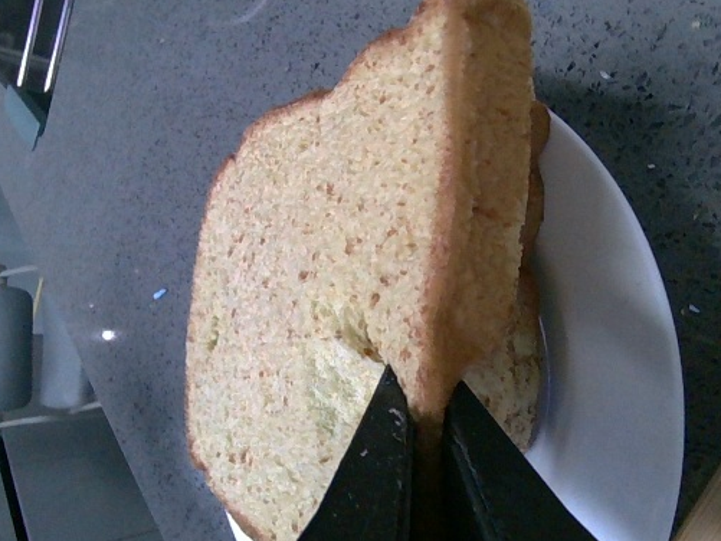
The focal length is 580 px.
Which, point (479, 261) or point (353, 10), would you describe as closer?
point (479, 261)

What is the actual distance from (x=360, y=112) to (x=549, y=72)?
9.4 cm

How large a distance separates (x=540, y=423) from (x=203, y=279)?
109mm

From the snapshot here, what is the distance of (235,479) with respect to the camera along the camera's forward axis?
0.150 m

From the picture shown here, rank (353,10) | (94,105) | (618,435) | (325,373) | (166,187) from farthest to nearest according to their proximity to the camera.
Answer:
(94,105), (166,187), (353,10), (618,435), (325,373)

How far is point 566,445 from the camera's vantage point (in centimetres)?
14.7

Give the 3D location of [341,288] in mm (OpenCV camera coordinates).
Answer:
(-4, 3, 112)

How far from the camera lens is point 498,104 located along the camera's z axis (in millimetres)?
91

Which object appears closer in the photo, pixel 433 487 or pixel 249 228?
pixel 433 487

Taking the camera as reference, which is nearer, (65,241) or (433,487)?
(433,487)

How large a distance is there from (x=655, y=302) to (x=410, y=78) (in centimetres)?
8.0

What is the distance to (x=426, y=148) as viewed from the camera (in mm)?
93

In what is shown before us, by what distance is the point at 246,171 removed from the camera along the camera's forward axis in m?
0.168

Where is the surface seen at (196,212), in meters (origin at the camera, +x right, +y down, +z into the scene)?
(-0.098, -0.035, 0.340)

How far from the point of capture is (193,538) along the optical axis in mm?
315

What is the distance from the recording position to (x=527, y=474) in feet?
0.246

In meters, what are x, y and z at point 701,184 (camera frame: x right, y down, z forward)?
(0.087, -0.022, 0.146)

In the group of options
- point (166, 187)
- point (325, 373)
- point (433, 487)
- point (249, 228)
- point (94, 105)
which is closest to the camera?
point (433, 487)

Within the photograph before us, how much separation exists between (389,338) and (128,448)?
34.7 centimetres

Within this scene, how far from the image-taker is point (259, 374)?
0.143 metres

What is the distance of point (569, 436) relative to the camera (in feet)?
0.483

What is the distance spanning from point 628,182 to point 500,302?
9.3 cm

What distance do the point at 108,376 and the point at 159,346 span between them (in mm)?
84
